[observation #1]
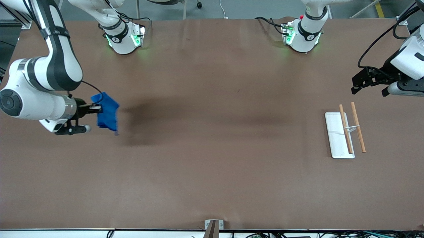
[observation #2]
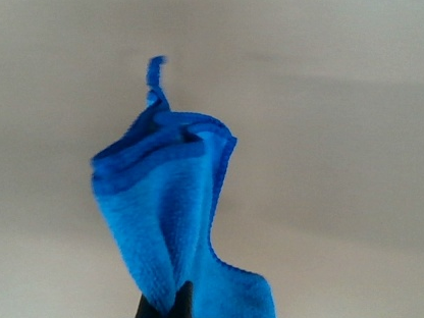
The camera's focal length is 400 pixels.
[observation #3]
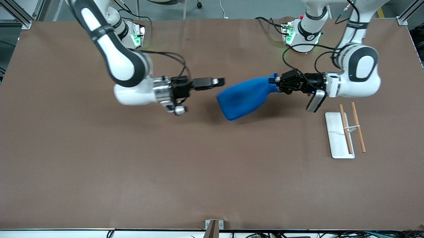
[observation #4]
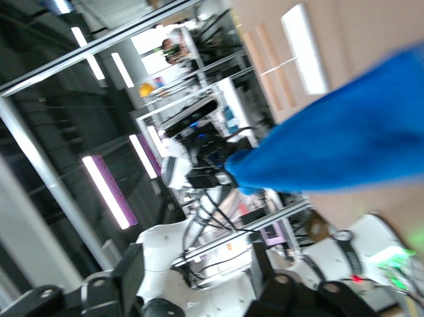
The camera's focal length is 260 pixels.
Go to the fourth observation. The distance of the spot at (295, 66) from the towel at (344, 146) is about 0.663 meters.
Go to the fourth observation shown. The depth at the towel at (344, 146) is 0.252 meters.
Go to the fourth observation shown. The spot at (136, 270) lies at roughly 0.140 meters from the camera.
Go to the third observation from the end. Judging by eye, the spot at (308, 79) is 0.323 meters from the camera.
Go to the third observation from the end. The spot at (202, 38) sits 0.321 meters from the camera.
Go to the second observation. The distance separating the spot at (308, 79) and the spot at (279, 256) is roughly 0.179 meters.
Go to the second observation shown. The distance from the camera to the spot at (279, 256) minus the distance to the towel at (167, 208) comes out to 0.188 meters.
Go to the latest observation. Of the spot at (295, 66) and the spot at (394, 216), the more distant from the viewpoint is the spot at (295, 66).
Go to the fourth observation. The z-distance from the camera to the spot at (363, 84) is 0.241 meters.
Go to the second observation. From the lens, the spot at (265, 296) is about 0.249 meters away.
